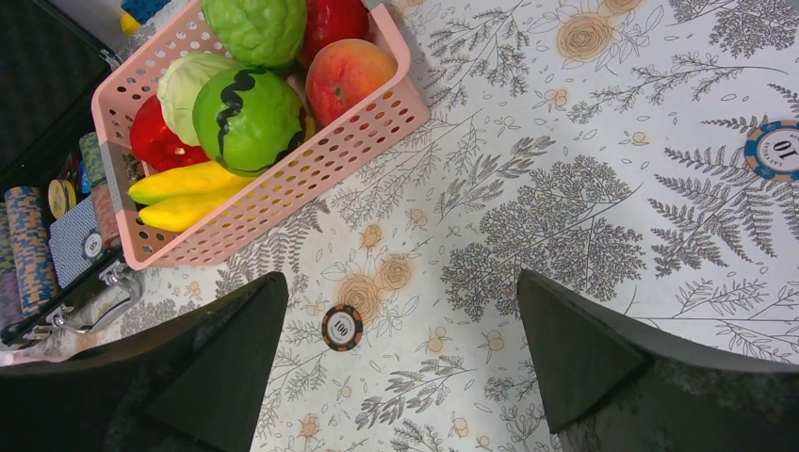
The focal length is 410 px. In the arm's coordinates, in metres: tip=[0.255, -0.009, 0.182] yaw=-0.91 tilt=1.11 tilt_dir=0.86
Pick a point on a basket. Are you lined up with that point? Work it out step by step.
Basket: pixel (311, 169)
Going straight down, the gripper lands at: (493, 297)
Gap right in the picture ≈ -0.134 m
Gap up in the picture ≈ 0.104 m
Picture right, in the arm's axes = (cos(yaw), sin(yaw)) = (cos(-0.91), sin(-0.91)) = (0.614, -0.790)
Picture up, in the arm's axes = (-sin(yaw), cos(yaw)) = (0.790, 0.614)
Move = gap right × picture right + gap up × picture up = -0.134 × (0.614, -0.790) + 0.104 × (0.790, 0.614) = (0.000, 0.170) m
Target = tip + move = (0.255, -0.009) + (0.000, 0.170) = (0.255, 0.161) m
Length of the move = √(0.000² + 0.170²) = 0.170 m
Lined up (within 0.02 m)? 0.170 ≥ 0.02, so no
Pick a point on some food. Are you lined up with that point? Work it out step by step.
Food: pixel (247, 117)
Going straight down, the gripper lands at: (493, 297)
Gap right in the picture ≈ -0.137 m
Gap up in the picture ≈ 0.118 m
Picture right, in the arm's axes = (cos(yaw), sin(yaw)) = (cos(-0.91), sin(-0.91)) = (0.614, -0.790)
Picture up, in the arm's axes = (-sin(yaw), cos(yaw)) = (0.790, 0.614)
Move = gap right × picture right + gap up × picture up = -0.137 × (0.614, -0.790) + 0.118 × (0.790, 0.614) = (0.009, 0.181) m
Target = tip + move = (0.255, -0.009) + (0.009, 0.181) = (0.264, 0.172) m
Length of the move = √(0.009² + 0.181²) = 0.181 m
Lined up (within 0.02 m)? 0.181 ≥ 0.02, so no
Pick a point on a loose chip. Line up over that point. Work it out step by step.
Loose chip: pixel (343, 327)
Going straight down, the gripper lands at: (493, 297)
Gap right in the picture ≈ -0.130 m
Gap up in the picture ≈ -0.023 m
Picture right, in the arm's axes = (cos(yaw), sin(yaw)) = (cos(-0.91), sin(-0.91)) = (0.614, -0.790)
Picture up, in the arm's axes = (-sin(yaw), cos(yaw)) = (0.790, 0.614)
Move = gap right × picture right + gap up × picture up = -0.130 × (0.614, -0.790) + (-0.023) × (0.790, 0.614) = (-0.098, 0.089) m
Target = tip + move = (0.255, -0.009) + (-0.098, 0.089) = (0.157, 0.080) m
Length of the move = √((-0.098)² + 0.089²) = 0.132 m
Already lined up (within 0.02 m)? 0.132 ≥ 0.02, so no
